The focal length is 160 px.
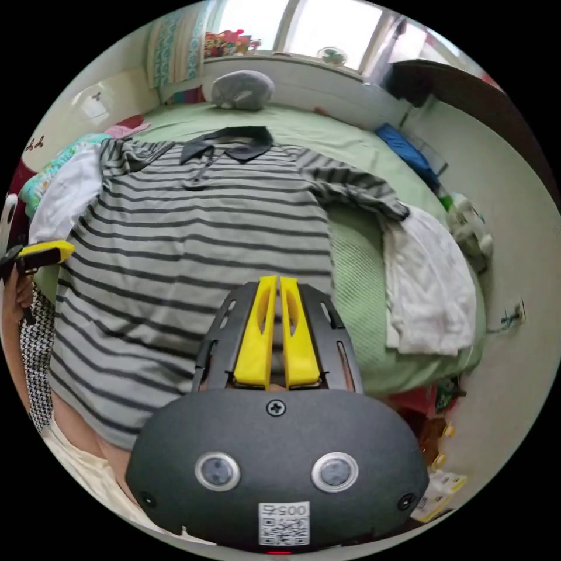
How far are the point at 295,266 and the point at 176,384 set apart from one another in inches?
9.11

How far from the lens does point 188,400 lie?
1.70 inches

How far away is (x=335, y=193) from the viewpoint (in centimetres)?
24.5

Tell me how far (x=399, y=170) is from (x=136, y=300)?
0.944 metres

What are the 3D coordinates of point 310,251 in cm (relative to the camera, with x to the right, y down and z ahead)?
(3.9, -4.7, 22.2)

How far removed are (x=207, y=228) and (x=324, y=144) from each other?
1.691ft

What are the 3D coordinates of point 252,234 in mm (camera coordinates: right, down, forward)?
(-43, -75, 229)

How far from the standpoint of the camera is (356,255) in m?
0.254

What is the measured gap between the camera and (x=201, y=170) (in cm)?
28.0

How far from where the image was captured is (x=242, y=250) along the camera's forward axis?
217mm

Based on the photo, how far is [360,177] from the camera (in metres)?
0.294

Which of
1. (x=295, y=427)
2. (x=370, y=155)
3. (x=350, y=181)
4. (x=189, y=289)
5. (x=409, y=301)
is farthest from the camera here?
(x=370, y=155)

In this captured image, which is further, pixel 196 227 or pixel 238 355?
pixel 196 227

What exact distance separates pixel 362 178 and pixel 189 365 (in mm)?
474

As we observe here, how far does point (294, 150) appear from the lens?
13.12 inches

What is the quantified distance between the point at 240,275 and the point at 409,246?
0.976ft

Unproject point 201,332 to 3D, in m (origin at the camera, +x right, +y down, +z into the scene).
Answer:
(-0.097, 0.057, 0.177)

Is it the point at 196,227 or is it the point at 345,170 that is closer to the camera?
the point at 196,227

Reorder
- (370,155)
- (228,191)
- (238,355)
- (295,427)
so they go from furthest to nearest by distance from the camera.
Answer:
(370,155)
(228,191)
(238,355)
(295,427)

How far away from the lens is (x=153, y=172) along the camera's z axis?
27.0 centimetres

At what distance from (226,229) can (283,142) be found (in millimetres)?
381

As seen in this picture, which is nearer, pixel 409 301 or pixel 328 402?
pixel 328 402

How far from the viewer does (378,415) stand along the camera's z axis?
0.129 feet
